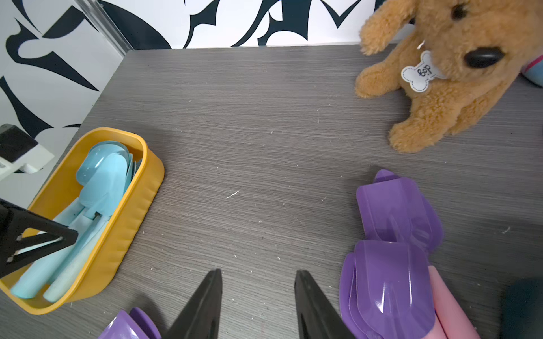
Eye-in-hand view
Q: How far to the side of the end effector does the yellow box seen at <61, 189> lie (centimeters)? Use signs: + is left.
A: 34.2
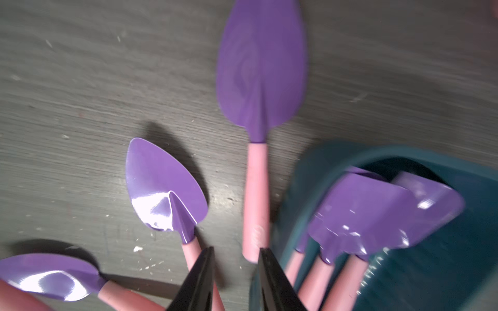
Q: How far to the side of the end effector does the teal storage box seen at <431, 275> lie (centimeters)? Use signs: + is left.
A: -18.8
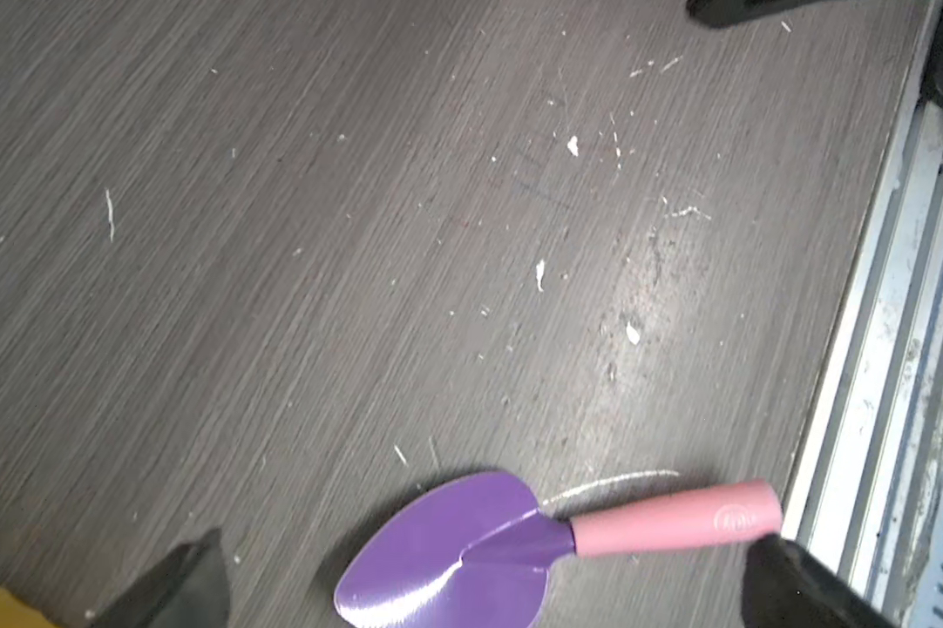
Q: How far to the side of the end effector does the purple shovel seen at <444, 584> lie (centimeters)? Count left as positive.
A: 1.3
